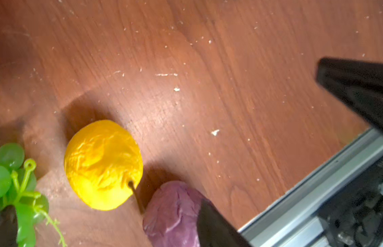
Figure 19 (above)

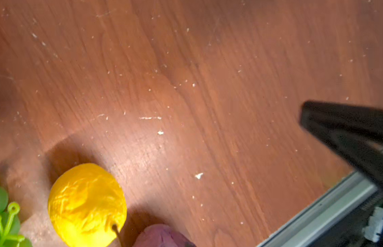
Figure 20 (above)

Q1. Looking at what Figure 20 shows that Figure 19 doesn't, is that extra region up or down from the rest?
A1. up

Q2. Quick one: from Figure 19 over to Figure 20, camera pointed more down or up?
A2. up

